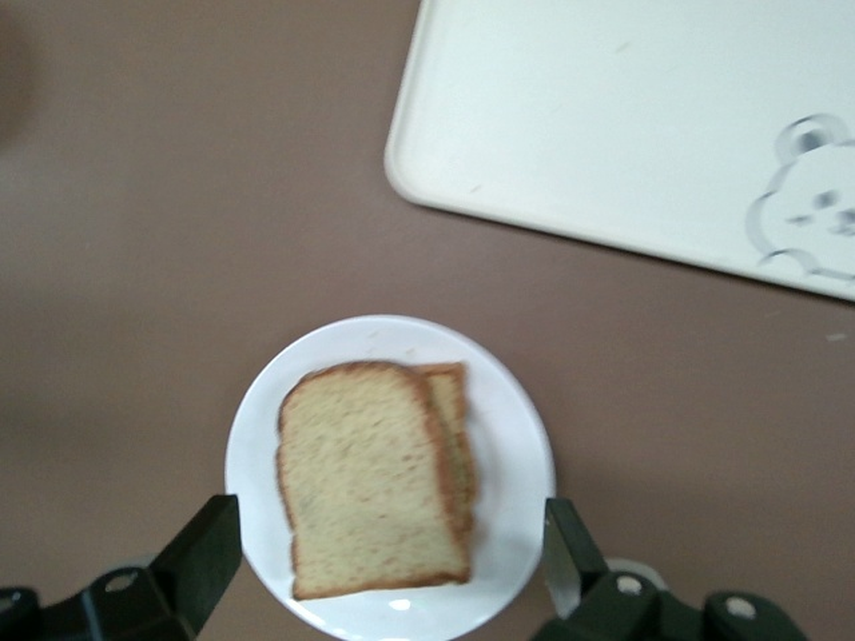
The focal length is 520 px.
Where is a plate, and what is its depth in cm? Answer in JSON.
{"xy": [512, 453], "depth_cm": 33.3}
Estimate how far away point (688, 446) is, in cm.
34.0
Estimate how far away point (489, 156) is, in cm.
36.1
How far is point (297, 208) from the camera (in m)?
0.38
